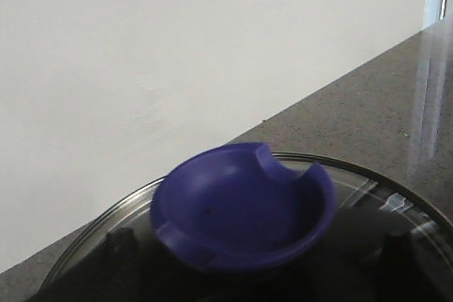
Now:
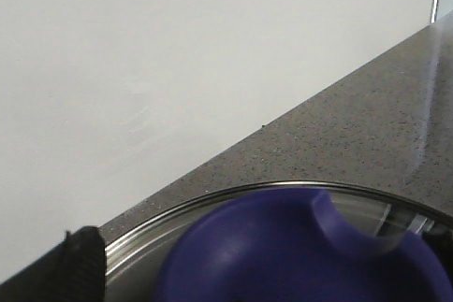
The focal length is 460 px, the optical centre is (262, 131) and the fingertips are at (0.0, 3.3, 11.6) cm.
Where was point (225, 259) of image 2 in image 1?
[199, 185]
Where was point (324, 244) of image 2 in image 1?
[263, 176]
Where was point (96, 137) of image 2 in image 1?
[115, 127]
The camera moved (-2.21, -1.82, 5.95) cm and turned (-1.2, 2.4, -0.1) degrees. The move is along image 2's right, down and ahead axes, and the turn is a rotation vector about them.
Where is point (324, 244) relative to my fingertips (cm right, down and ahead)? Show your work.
Match in image 1: (263, 176)
Lens distortion: small
With the camera's turn undone = (263, 176) rotated by (1.2, -2.4, 0.1) degrees = (244, 166)
Parallax in x = 244 − 324 = -80 px
Pixels from centre = 244 − 262 = -18 px
Depth = (focal length × move right − pixels from centre × move ahead) / parallax = (460 × (-2.21) − (-18) × 5.95) / (-80) = (-1016.6 − (-107.1)) / (-80) = -909.5 / (-80) = 11.4 cm
Right of the camera = (x − centre x) × depth / focal length = (324 − 262) × 11.4 / 460 = 1.5 cm
Down from the camera = (y − centre y) × depth / focal length = (244 − 131) × 11.4 / 460 = 2.8 cm
From the fingertips = (right, down, depth) − fingertips = (1.5, 2.8, 11.4) − (0.0, 3.3, 11.6) = (1.5, -0.5, -0.2) cm
Would the fingertips close on that exact spot? yes
